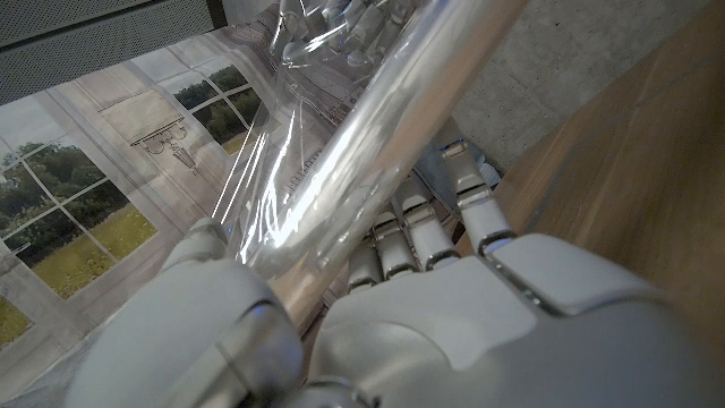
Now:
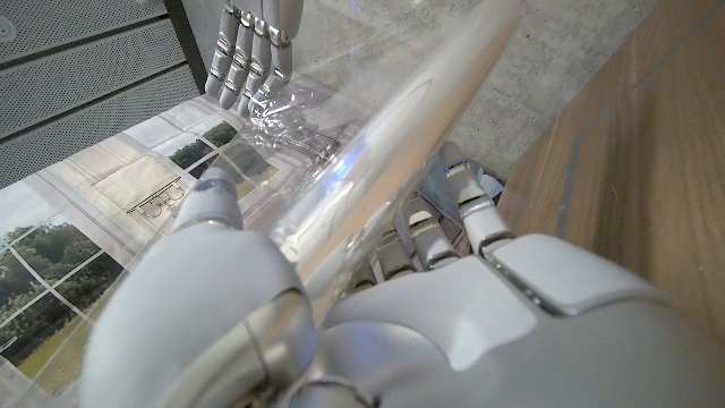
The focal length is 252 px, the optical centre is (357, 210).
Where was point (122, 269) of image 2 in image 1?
[125, 198]
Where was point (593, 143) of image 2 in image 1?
[584, 155]
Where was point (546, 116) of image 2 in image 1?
[558, 114]
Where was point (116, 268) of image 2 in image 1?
[119, 196]
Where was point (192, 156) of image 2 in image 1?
[196, 98]
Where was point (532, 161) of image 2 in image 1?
[532, 159]
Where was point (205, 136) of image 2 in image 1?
[212, 78]
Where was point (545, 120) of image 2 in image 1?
[556, 119]
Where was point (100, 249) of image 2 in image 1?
[105, 176]
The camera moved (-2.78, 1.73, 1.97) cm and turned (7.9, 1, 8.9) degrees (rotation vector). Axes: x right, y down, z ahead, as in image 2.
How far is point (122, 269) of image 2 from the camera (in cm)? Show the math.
In image 1: (125, 198)
Lens distortion: small
Corrected for the turn = (125, 198) rotated by (-7.9, -1, -8.9) degrees = (117, 270)
Parallax in x = 117 - 122 = -5 px, too small to triangulate
Depth: about 43.4 cm
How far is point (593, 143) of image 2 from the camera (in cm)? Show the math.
In image 1: (584, 155)
Lens distortion: small
Corrected for the turn = (584, 155) rotated by (-7.9, -1, -8.9) degrees = (562, 159)
Parallax in x = 562 - 593 = -31 px
Pixels from centre = 562 - 357 = 205 px
Depth = (focal length * move right - pixels from centre * move ahead) / parallax = (252 * (-2.78) - 205 * 1.97) / (-31) = (-700.56 - 403.85) / (-31) = -1104.41 / (-31) = 35.6 cm
